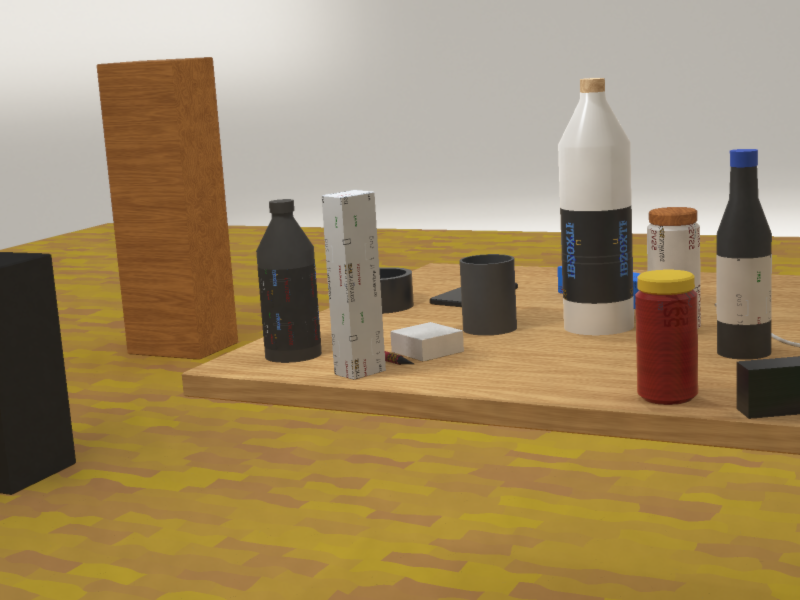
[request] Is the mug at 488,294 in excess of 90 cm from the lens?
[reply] yes
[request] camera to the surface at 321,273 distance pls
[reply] That's 574 cm.
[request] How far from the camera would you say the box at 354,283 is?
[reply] Approximately 141 cm.
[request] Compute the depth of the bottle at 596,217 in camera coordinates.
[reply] 153 cm from the camera.
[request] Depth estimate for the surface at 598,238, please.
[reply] Its depth is about 153 cm.
